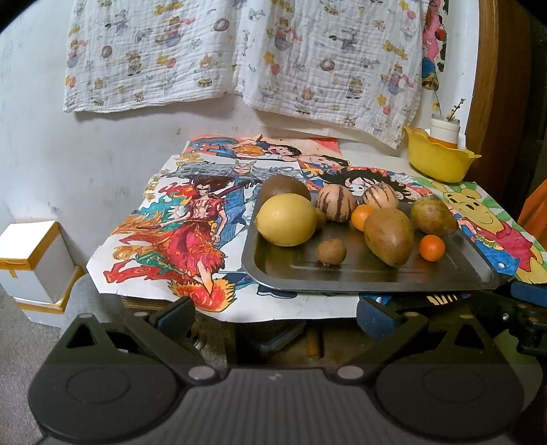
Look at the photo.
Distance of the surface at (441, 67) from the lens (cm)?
50.3 cm
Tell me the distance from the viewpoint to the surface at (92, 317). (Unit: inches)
2.9 in
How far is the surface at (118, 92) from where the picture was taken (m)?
0.487 m
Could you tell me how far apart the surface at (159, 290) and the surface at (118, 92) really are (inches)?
23.9 in
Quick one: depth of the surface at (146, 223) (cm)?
29.3 cm
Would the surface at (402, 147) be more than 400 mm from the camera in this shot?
Yes
